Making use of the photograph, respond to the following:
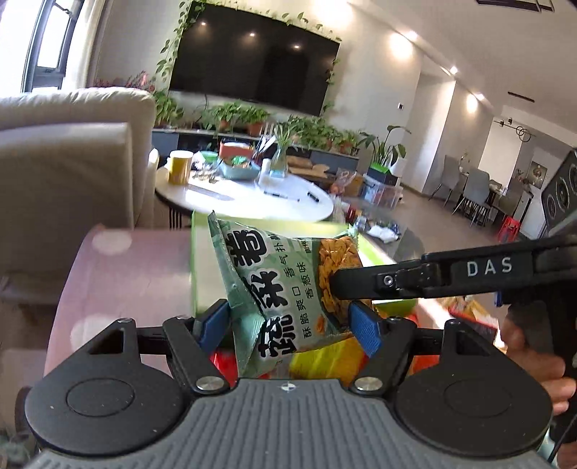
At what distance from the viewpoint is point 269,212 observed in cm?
89.2

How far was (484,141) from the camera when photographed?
4.272m

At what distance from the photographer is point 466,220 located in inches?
152.39

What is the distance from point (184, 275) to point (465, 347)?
1.150ft

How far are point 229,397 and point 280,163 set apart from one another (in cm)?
136.7

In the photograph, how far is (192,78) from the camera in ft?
6.606

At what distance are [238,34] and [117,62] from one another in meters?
1.138

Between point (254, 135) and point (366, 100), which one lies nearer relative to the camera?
point (254, 135)

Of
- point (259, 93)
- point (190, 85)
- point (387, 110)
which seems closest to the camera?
point (190, 85)

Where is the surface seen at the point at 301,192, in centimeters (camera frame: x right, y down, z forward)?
(6.0, -21.5, 117.0)

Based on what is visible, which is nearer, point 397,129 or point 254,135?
point 254,135

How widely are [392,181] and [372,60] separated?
5.037 ft

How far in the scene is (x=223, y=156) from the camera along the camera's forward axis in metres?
1.180

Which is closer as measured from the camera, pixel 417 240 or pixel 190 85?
pixel 417 240

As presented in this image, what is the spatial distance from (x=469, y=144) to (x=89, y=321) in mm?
5668

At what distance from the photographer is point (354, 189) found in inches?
113.75

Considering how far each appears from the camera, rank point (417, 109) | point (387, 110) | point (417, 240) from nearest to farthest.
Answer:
point (417, 240)
point (387, 110)
point (417, 109)

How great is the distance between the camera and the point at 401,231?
50.46 inches

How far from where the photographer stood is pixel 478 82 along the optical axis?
3083 mm

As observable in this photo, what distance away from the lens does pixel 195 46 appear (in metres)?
1.841

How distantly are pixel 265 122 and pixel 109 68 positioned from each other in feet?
5.458

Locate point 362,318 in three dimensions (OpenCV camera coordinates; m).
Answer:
(0.034, 0.035, 0.116)

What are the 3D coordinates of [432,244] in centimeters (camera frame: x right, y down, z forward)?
(145.4, 2.7, 245.7)
